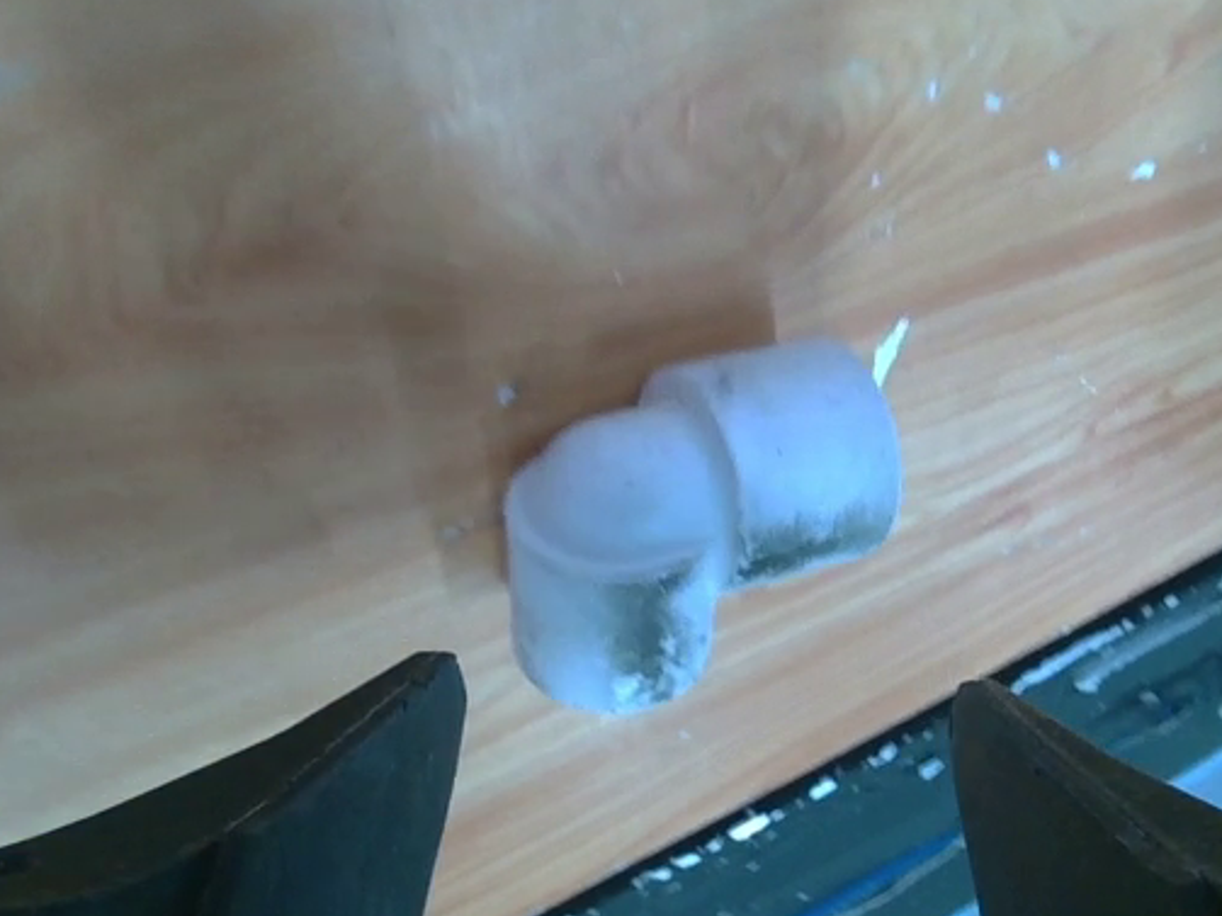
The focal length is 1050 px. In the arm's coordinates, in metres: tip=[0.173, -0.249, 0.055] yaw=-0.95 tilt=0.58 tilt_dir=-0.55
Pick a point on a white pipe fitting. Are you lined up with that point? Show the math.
White pipe fitting: at (703, 513)
Spot straight below the gripper: (661, 636)
Gap right in the picture ≈ 0.009 m
Gap up in the picture ≈ 0.017 m
Picture right, in the arm's axes = (cos(yaw), sin(yaw)) = (cos(-0.95), sin(-0.95)) = (0.582, -0.813)
Picture up, in the arm's axes = (-sin(yaw), cos(yaw)) = (0.813, 0.582)
Move = gap right × picture right + gap up × picture up = 0.009 × (0.582, -0.813) + 0.017 × (0.813, 0.582) = (0.019, 0.003) m
New position = tip + move = (0.173, -0.249) + (0.019, 0.003) = (0.192, -0.246) m
Length of the move = √(0.019² + 0.003²) = 0.019 m
Lined up (within 0.02 m)? 0.019 < 0.02, so yes
